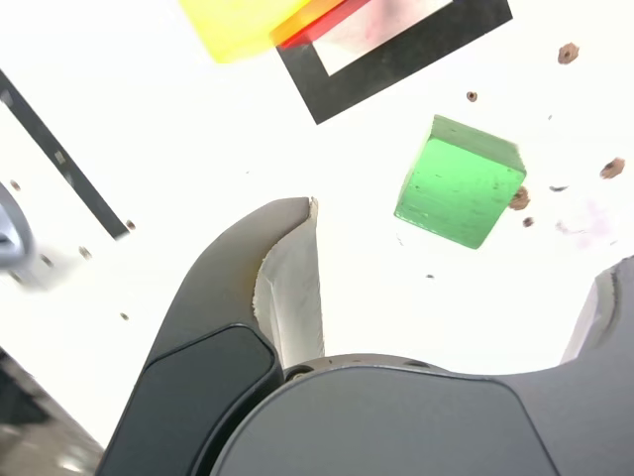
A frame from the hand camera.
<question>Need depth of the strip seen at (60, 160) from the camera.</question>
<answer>Close to 0.272 m.</answer>
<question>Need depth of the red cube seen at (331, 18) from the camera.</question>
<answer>Close to 0.152 m.</answer>
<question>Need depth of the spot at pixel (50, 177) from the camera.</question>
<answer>Close to 0.283 m.</answer>
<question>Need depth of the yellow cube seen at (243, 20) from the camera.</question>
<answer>Close to 0.111 m.</answer>
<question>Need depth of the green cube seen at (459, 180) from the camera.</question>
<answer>Close to 0.153 m.</answer>
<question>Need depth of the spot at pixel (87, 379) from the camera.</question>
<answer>Close to 0.419 m.</answer>
